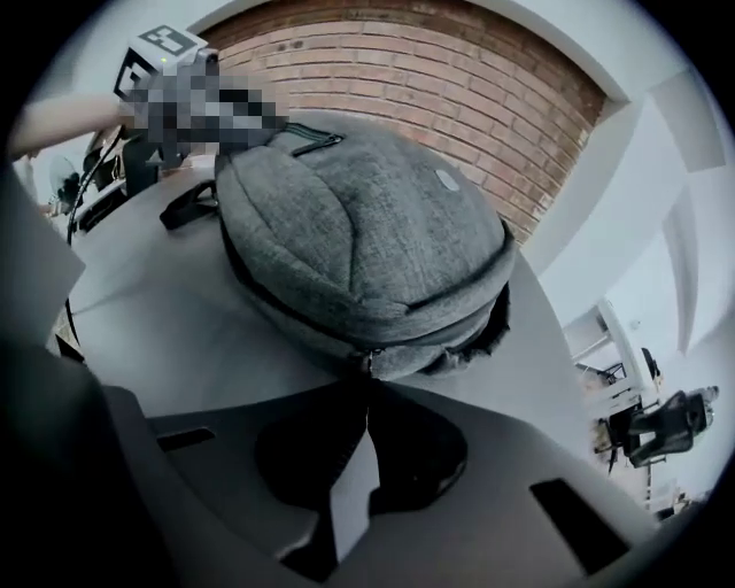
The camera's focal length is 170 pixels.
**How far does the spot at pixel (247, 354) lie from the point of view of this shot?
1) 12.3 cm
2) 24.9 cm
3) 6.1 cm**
1)

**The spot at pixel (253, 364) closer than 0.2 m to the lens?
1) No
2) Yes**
2)

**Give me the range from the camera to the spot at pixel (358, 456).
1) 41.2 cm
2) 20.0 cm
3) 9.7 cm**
3)

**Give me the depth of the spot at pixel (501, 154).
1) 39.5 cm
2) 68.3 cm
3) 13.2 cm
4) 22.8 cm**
1)

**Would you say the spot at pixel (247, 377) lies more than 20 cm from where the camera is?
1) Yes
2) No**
2)

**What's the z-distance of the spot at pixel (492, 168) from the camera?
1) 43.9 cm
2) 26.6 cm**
1)

